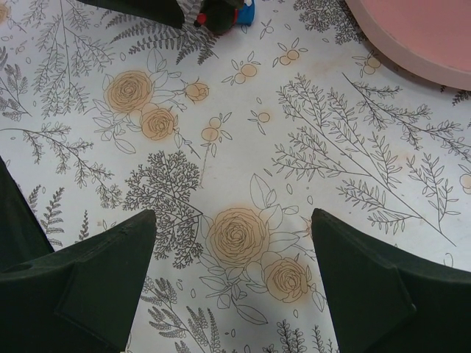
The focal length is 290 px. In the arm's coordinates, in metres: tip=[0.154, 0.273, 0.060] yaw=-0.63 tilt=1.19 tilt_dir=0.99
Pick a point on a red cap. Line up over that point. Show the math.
Red cap: at (202, 16)
Where the gripper would land: (242, 229)
Offset right in the image ≈ -0.027 m
Offset up in the image ≈ 0.155 m
Image right, in the arm's axes = (cos(yaw), sin(yaw)) = (cos(-0.63), sin(-0.63)) = (0.808, -0.589)
Image up, in the arm's axes = (-sin(yaw), cos(yaw)) = (0.589, 0.808)
Move = offset right × image right + offset up × image up = -0.027 × (0.808, -0.589) + 0.155 × (0.589, 0.808) = (0.069, 0.141) m
Goal = tip + move = (0.154, 0.273) + (0.069, 0.141) = (0.223, 0.414) m
Length of the move = √(0.069² + 0.141²) = 0.157 m
Lined up to begin with (within 0.02 m)? 0.157 ≥ 0.02, so no
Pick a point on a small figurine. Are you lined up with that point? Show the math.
Small figurine: at (218, 15)
Where the gripper would land: (242, 229)
Offset right in the image ≈ -0.015 m
Offset up in the image ≈ 0.158 m
Image right, in the arm's axes = (cos(yaw), sin(yaw)) = (cos(-0.63), sin(-0.63)) = (0.808, -0.589)
Image up, in the arm's axes = (-sin(yaw), cos(yaw)) = (0.589, 0.808)
Move = offset right × image right + offset up × image up = -0.015 × (0.808, -0.589) + 0.158 × (0.589, 0.808) = (0.081, 0.136) m
Goal = tip + move = (0.154, 0.273) + (0.081, 0.136) = (0.235, 0.409) m
Length of the move = √(0.081² + 0.136²) = 0.158 m
Lined up (within 0.02 m)? 0.158 ≥ 0.02, so no
